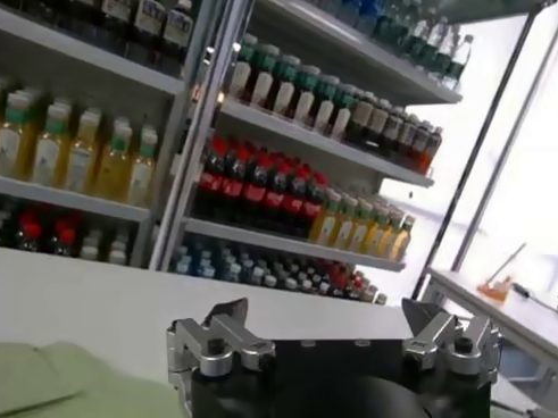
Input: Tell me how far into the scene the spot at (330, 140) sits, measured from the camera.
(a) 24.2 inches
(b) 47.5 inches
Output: b
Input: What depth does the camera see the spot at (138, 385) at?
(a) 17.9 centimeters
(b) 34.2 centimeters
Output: b
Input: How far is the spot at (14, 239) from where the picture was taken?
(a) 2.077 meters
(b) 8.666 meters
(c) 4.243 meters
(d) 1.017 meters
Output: d
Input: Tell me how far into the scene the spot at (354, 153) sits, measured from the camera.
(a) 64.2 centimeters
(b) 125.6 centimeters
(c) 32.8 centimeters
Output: b
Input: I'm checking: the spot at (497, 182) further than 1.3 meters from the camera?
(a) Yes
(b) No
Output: a
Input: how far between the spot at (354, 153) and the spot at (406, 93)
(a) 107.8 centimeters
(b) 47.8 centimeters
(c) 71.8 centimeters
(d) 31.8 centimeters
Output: b
